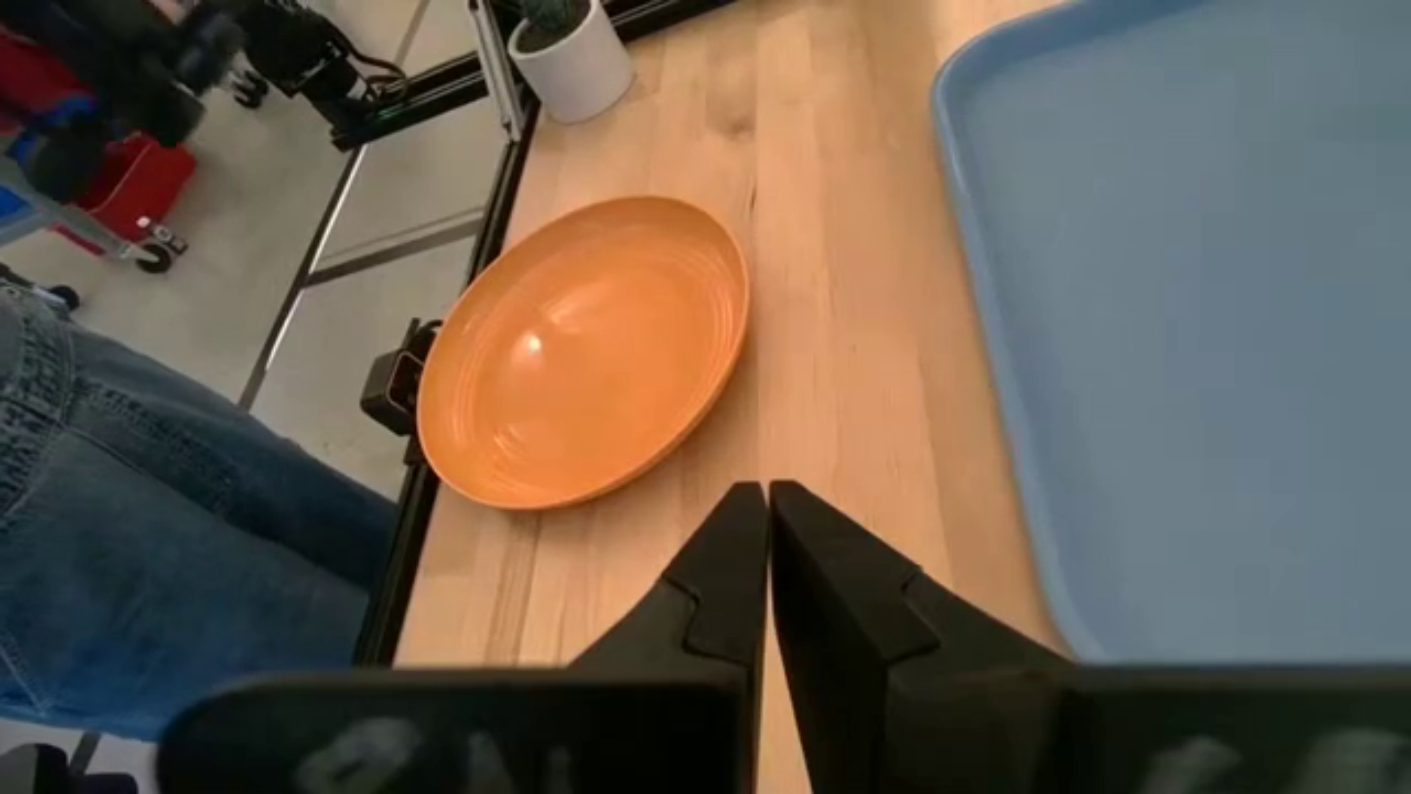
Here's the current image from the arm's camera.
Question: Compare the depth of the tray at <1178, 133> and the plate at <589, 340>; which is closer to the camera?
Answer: The tray.

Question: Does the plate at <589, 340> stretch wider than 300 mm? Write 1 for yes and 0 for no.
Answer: 0

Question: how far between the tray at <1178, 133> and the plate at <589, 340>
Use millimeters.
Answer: 388 mm.

